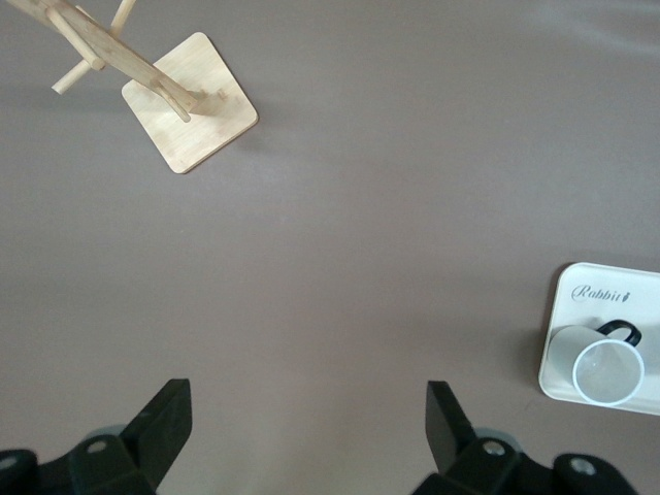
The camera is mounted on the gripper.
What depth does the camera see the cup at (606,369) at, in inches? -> about 23.7 inches
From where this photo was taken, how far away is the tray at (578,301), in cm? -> about 62.0 centimeters
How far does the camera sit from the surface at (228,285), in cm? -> about 64.6 centimeters
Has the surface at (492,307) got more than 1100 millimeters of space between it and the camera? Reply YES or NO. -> NO
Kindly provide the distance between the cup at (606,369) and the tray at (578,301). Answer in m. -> about 0.108 meters
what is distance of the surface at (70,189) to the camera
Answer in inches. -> about 25.3 inches
